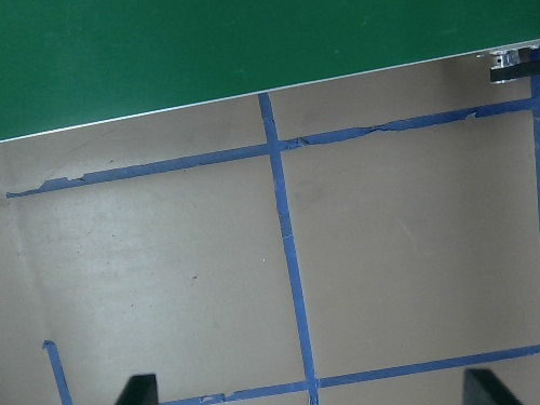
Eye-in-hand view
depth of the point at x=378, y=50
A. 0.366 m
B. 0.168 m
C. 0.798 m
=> A
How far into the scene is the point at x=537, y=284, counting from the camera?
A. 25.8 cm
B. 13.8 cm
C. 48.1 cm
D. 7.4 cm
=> C
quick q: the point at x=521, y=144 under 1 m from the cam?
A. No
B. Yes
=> B
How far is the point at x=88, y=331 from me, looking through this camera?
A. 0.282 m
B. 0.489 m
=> B
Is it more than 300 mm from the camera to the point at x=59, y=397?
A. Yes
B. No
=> A
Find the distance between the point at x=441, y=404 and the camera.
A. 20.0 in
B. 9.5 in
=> A
